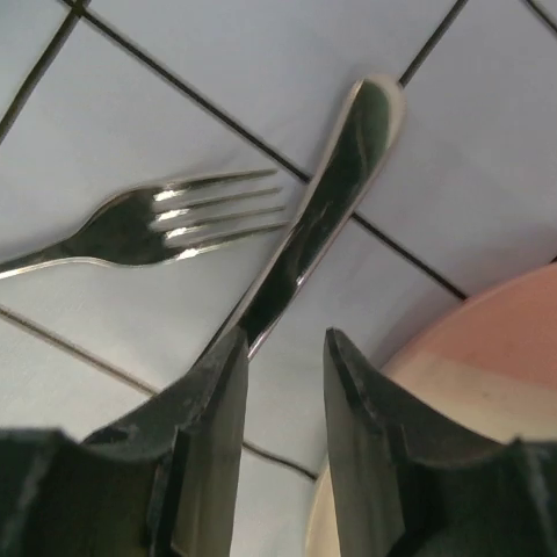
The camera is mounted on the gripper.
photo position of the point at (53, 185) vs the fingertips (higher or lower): higher
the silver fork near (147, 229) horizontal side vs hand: left
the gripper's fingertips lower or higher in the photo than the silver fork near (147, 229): lower
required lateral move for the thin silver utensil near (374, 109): right
